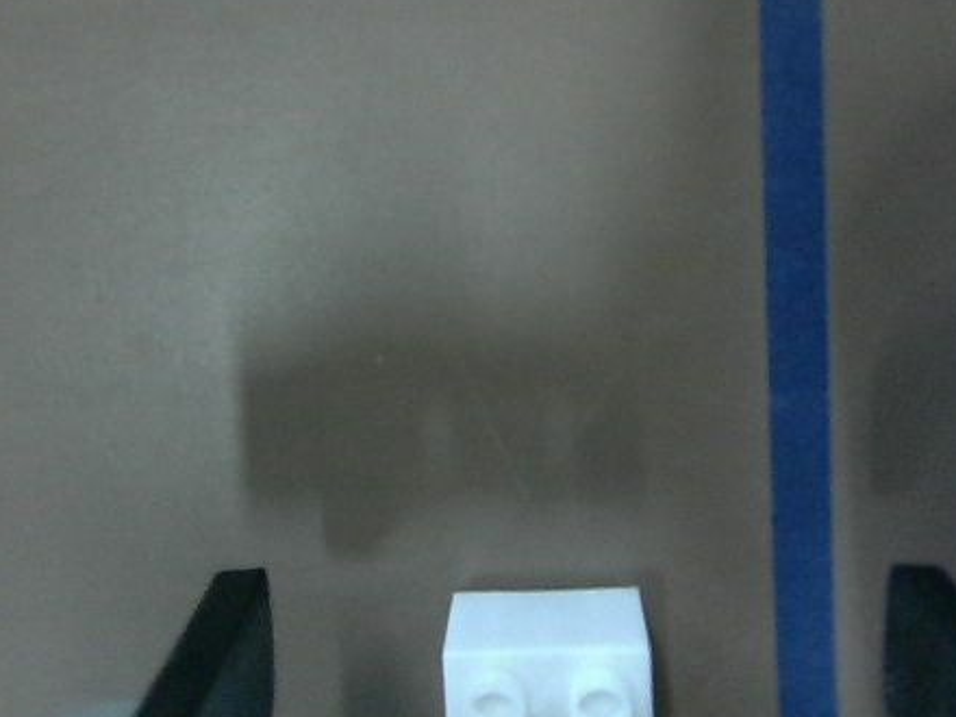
Tell me the distance from the viewpoint to the block. No need to be exact. Tell me briefly.
The z-distance from the camera to the block is 6 in.
